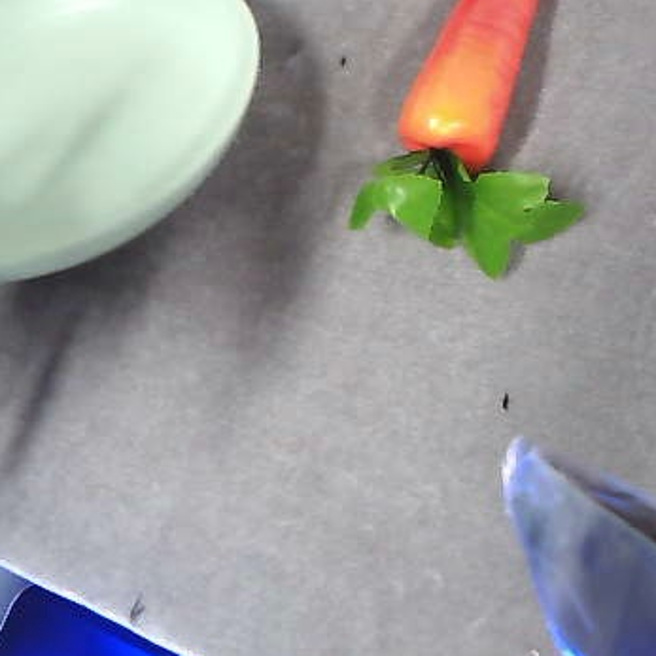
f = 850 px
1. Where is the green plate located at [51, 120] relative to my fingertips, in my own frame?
7.8 cm left / 0.6 cm up / 28.3 cm forward
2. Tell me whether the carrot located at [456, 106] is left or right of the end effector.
Right
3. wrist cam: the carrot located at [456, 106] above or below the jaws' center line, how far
2.4 cm up
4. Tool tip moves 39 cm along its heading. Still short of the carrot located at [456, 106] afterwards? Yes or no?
No
